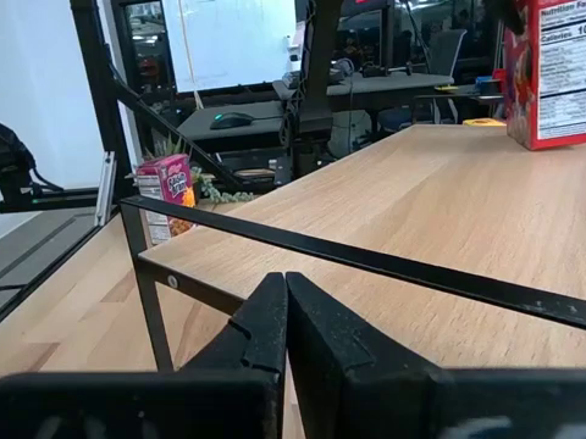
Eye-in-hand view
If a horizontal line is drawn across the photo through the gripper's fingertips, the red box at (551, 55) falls above it.
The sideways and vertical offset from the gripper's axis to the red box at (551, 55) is 0.225 meters right and 0.068 meters up.
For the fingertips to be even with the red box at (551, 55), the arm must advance 0.240 meters.
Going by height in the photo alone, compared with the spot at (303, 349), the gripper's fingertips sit higher.
